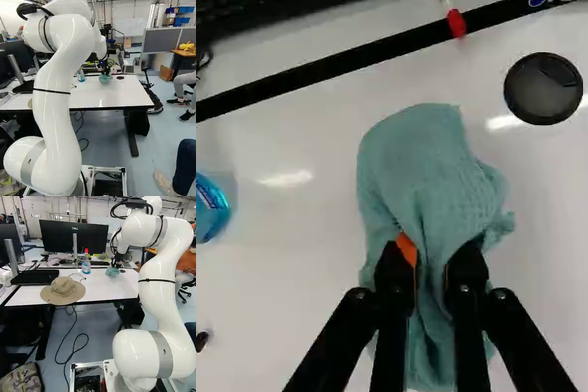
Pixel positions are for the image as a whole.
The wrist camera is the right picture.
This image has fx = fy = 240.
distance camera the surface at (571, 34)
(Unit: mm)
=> 250 millimeters.
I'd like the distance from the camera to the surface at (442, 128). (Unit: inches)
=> 5.7 inches.
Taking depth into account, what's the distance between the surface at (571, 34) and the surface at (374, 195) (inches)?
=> 12.4 inches.
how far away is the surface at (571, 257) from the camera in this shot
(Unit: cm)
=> 23.3 centimeters.
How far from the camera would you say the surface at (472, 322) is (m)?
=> 0.103 meters.
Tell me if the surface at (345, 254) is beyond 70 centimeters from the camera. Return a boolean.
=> False
